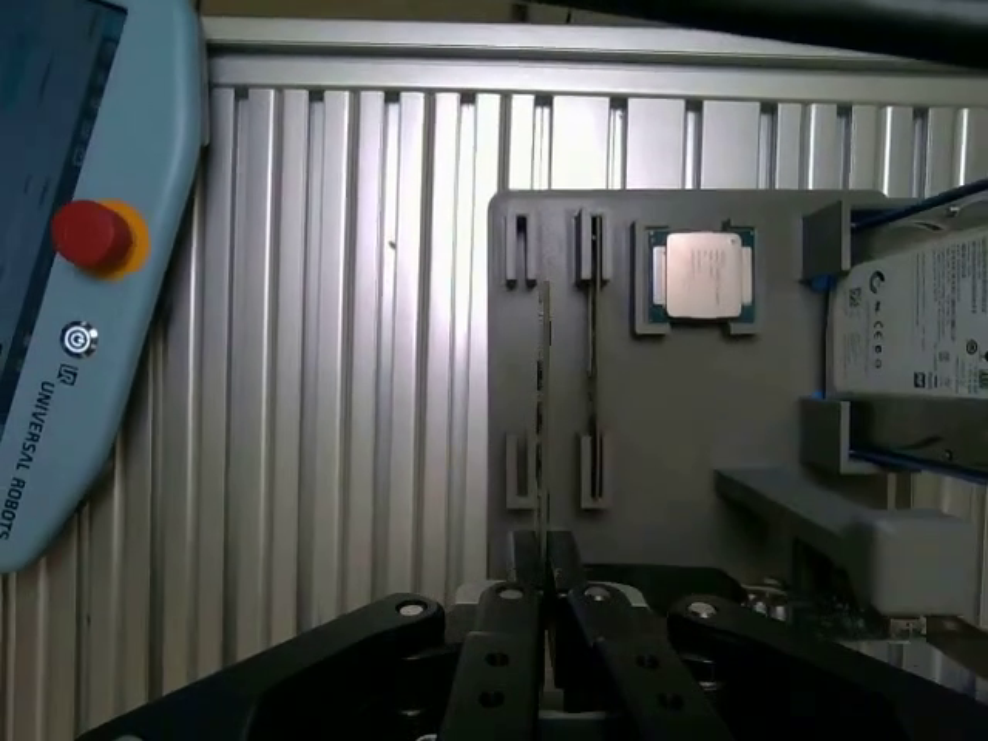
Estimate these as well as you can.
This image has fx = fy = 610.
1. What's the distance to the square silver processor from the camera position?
298 millimetres.
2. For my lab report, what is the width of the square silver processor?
48 millimetres.
